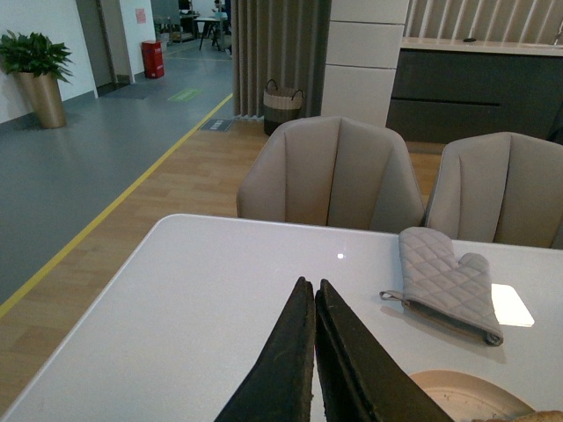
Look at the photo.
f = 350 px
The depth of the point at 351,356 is 6.9 cm.
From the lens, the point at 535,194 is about 84.3 cm away.
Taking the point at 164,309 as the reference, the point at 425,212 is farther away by 27.1 cm.
